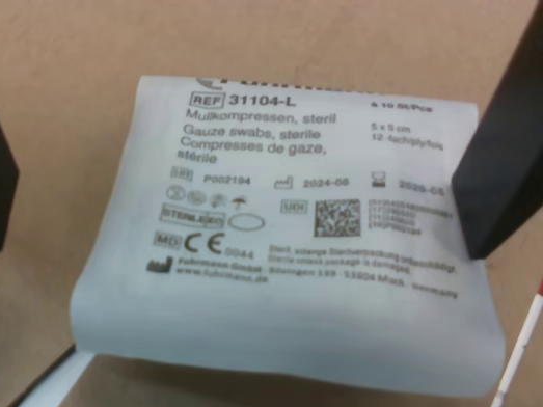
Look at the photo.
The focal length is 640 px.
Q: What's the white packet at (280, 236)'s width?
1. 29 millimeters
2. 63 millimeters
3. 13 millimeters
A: 2
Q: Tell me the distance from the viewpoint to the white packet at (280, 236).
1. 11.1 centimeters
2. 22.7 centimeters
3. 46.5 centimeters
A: 1
